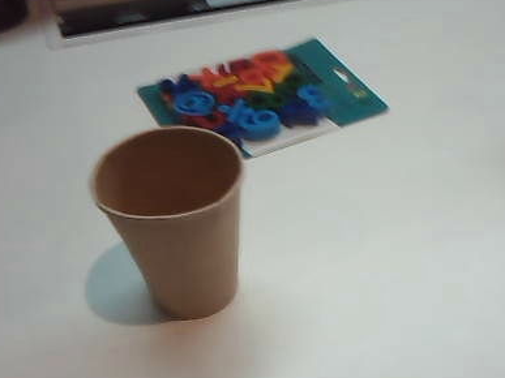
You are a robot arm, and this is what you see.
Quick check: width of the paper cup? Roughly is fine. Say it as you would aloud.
sixty-six millimetres
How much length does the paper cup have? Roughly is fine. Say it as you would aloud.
one hundred five millimetres
